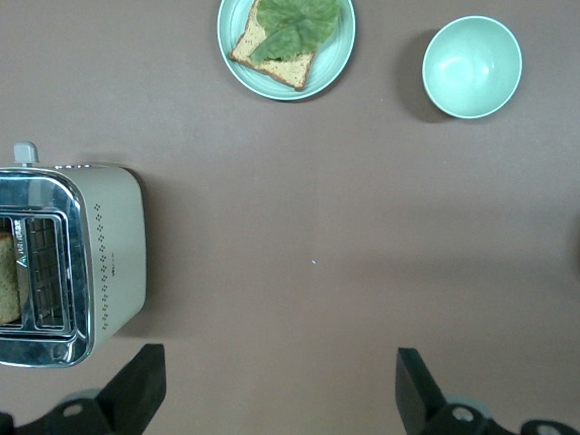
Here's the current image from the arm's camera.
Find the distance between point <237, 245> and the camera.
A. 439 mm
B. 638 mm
B
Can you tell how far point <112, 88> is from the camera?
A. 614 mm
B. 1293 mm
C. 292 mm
A
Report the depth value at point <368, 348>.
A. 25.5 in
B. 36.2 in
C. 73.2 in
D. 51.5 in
A
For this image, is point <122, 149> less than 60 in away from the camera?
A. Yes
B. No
A
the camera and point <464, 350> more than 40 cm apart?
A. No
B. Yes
B
